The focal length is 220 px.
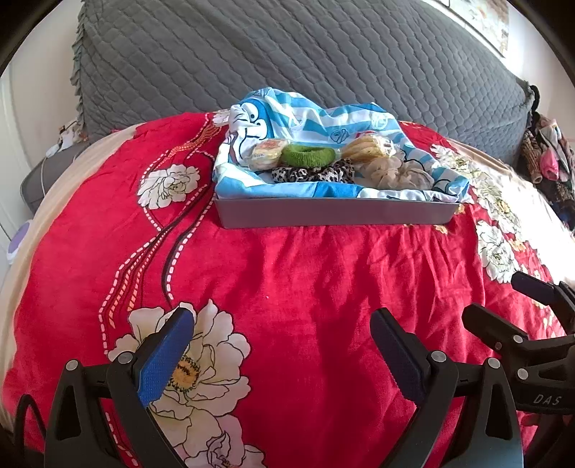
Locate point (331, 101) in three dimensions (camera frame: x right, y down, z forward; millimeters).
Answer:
(132, -412, 524)

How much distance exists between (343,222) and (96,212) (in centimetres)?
30.6

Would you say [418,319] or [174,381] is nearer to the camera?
[174,381]

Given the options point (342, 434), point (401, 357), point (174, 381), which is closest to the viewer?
point (401, 357)

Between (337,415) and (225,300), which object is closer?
(337,415)

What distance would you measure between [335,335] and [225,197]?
15.2 centimetres

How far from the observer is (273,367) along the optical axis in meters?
0.141

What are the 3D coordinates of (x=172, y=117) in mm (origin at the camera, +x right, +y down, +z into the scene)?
(-249, -287, 389)

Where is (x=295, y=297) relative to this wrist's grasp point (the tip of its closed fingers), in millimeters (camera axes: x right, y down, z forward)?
(9, 7, 50)

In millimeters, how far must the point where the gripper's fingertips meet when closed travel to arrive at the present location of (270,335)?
43

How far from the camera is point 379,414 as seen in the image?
0.112m

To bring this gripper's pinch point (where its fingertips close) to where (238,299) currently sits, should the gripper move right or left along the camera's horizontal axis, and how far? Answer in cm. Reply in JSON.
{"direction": "left", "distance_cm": 3.7}

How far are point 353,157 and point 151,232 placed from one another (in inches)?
10.10

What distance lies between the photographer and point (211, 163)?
0.935 feet

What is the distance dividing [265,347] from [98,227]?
0.233 metres

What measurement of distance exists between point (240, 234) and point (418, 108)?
748 mm

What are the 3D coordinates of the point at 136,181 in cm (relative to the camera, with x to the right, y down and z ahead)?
(-20.1, -8.8, 24.5)

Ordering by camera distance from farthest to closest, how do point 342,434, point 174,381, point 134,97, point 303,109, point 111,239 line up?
point 134,97 > point 303,109 > point 111,239 > point 174,381 > point 342,434

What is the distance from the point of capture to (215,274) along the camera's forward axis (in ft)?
0.622

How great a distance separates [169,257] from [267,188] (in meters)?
0.113

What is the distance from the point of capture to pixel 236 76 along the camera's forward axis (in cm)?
44.8

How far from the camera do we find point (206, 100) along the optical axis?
47.6cm

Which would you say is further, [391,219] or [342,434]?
[391,219]

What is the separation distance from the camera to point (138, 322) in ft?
0.481

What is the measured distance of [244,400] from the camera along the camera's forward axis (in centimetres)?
12.1

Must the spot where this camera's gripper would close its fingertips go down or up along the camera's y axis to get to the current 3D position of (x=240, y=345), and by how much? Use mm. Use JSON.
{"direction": "down", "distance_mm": 38}

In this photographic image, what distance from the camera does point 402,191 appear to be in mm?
218
